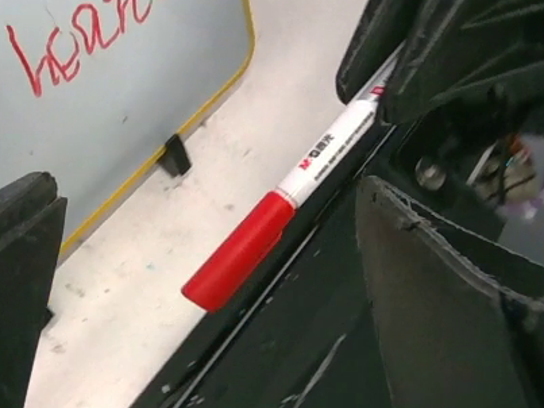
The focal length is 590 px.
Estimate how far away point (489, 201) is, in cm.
55.1
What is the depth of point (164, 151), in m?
0.42
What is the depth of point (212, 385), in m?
0.40
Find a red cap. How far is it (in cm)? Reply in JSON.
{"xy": [222, 274], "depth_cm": 16.7}
